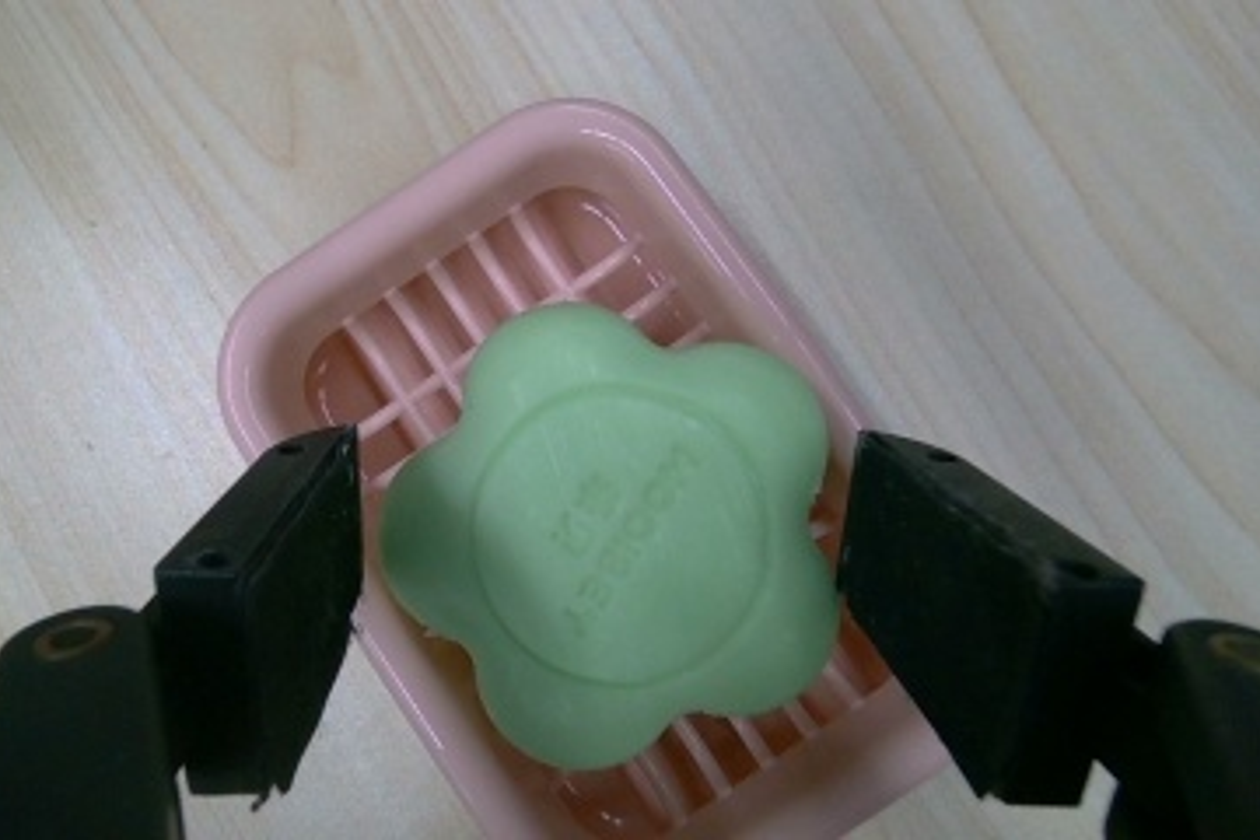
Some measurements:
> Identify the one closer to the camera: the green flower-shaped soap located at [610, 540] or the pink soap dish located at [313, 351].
green flower-shaped soap
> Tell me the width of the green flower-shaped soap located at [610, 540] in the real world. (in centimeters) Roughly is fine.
6
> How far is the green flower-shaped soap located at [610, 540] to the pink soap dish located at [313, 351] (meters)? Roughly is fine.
0.06
